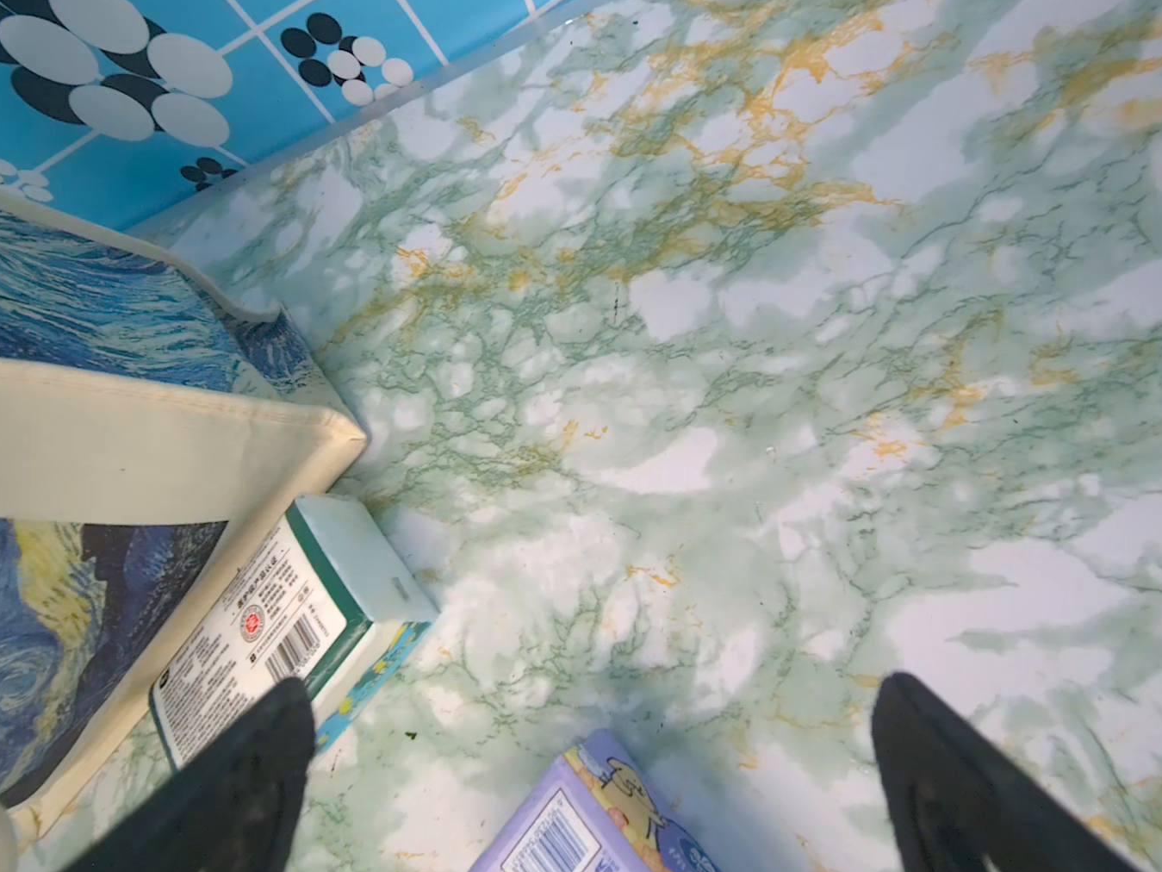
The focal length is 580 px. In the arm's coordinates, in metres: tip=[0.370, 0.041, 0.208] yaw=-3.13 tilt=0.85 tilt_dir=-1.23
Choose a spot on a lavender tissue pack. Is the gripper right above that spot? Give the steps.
Lavender tissue pack: at (588, 849)
Going straight down, the gripper lands at: (727, 636)
Error right in the picture ≈ -0.050 m
Error up in the picture ≈ -0.068 m
Picture right, in the arm's axes = (cos(yaw), sin(yaw)) = (cos(-3.13), sin(-3.13)) = (-1.000, -0.012)
Picture up, in the arm's axes = (-sin(yaw), cos(yaw)) = (0.012, -1.000)
Move = error right × picture right + error up × picture up = -0.050 × (-1.000, -0.012) + (-0.068) × (0.012, -1.000) = (0.049, 0.069) m
New position = tip + move = (0.370, 0.041) + (0.049, 0.069) = (0.419, 0.110) m
Length of the move = √(0.049² + 0.069²) = 0.085 m
Lined up (within 0.02 m)? 0.085 ≥ 0.02, so no
